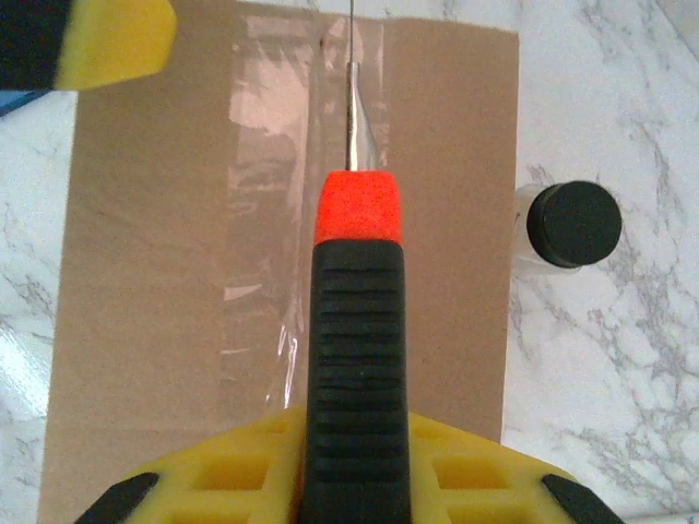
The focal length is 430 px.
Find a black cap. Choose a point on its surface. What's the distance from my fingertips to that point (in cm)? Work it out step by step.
Where the fingertips would meet: pixel (352, 431), depth: about 9.3 cm
Black cap: pixel (573, 218), depth: about 20.5 cm
Forward = object depth - fingertip depth = 20.5 - 9.3 = 11.2 cm
Right of the fingertips: about 10.7 cm
Down from the fingertips: about -5.8 cm
Straight-line distance = sqrt(forward^2 + right^2 + down^2) = sqrt(11.2^2 + 10.7^2 + (-5.8)^2) = 16.5 cm
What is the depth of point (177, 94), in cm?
12.8
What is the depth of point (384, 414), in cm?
6.2
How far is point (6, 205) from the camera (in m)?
0.27
